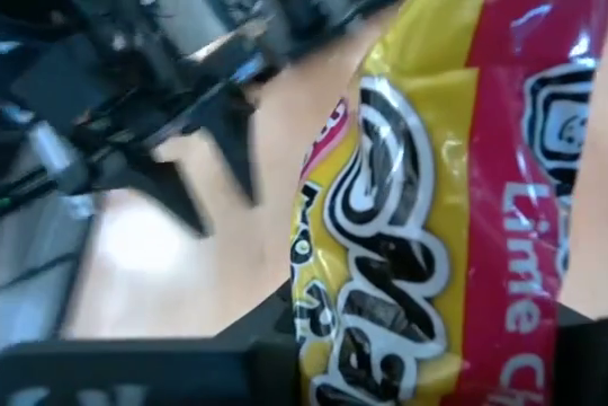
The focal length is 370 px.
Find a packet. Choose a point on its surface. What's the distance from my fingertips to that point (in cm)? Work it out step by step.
Where the fingertips would meet: at (380, 266), depth ≈ 10.9 cm
Packet: at (428, 252), depth ≈ 5.6 cm
Forward = object depth - fingertip depth = 5.6 - 10.9 = -5.3 cm
Right of the fingertips ≈ 0.2 cm
Down from the fingertips ≈ -1.1 cm
Total distance = sqrt(forward^2 + right^2 + down^2) = sqrt((-5.3)^2 + 0.2^2 + (-1.1)^2) = 5.4 cm
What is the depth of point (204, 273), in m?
0.33
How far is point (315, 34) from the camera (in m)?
0.44
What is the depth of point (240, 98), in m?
0.26
